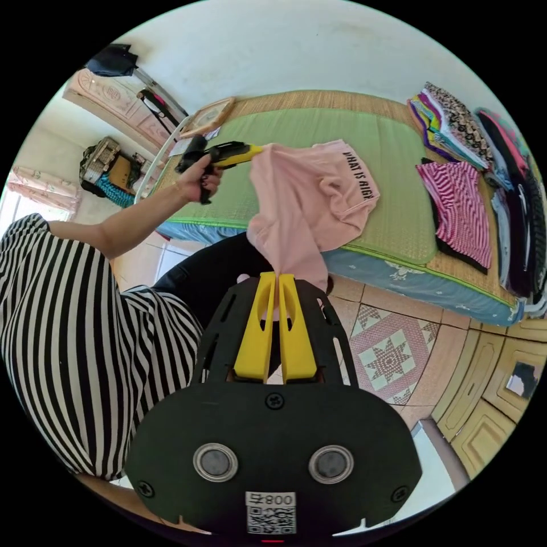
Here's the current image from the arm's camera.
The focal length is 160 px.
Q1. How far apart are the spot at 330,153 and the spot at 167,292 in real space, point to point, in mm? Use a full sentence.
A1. The vector from the spot at 330,153 to the spot at 167,292 has a length of 591 mm.

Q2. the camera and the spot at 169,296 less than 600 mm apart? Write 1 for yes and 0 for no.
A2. 1

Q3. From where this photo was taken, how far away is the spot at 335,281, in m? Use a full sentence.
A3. The spot at 335,281 lies at roughly 0.780 m from the camera.

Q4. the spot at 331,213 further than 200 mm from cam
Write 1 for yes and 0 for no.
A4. 1

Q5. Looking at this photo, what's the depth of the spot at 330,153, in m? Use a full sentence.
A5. The camera sees the spot at 330,153 at a depth of 0.397 m.

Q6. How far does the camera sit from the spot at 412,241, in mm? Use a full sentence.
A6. Looking through the camera, the spot at 412,241 is about 305 mm away.

